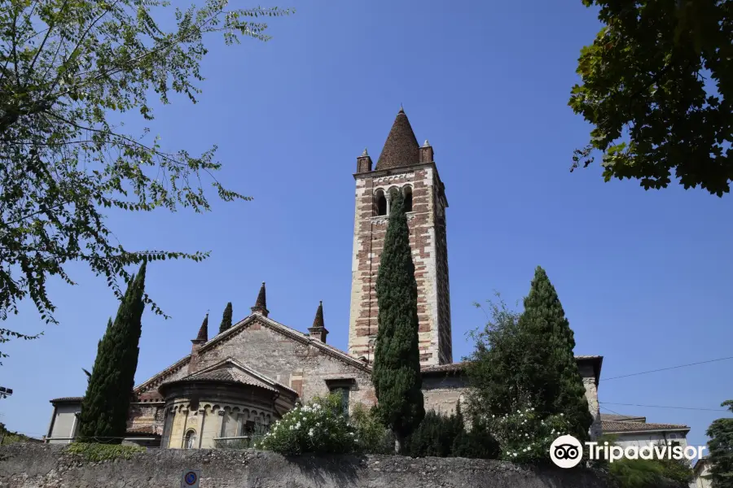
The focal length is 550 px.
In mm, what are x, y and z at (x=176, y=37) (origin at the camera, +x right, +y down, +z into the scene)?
(-3394, -3685, 9734)

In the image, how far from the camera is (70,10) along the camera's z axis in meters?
8.95

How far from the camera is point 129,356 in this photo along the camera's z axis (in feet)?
78.0

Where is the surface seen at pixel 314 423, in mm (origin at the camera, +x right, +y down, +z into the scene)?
(-1519, 5274, 16016)

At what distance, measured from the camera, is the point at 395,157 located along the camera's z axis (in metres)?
39.9

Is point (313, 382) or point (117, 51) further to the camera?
point (313, 382)

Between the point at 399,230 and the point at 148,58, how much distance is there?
55.4 feet

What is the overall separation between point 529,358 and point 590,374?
17.0ft

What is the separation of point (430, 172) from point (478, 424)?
856 inches

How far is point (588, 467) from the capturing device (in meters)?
16.6

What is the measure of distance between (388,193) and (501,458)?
2380 centimetres

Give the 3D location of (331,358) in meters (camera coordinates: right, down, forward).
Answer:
(-1.76, 5.68, 27.06)

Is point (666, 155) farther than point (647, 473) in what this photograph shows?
No

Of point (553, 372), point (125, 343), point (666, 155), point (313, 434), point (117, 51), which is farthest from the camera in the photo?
point (125, 343)

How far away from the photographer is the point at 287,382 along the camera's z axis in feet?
88.5

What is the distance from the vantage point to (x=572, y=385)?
1916 centimetres

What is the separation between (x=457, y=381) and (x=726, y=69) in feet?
67.7

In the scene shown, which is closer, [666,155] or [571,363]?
[666,155]

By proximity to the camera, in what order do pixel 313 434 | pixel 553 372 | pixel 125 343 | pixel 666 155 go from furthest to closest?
pixel 125 343, pixel 553 372, pixel 313 434, pixel 666 155

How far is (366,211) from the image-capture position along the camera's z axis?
124 ft

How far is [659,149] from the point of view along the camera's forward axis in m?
5.59

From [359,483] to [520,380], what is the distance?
707 centimetres

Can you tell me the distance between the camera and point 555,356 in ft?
65.7
